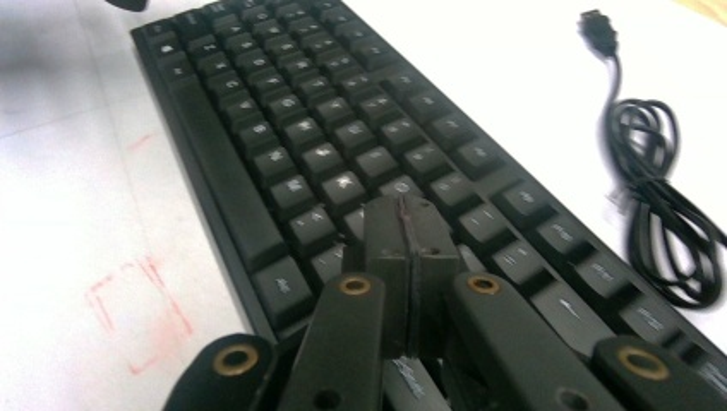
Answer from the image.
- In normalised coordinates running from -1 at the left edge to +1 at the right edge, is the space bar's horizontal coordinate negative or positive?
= negative
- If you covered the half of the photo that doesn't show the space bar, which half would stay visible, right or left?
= left
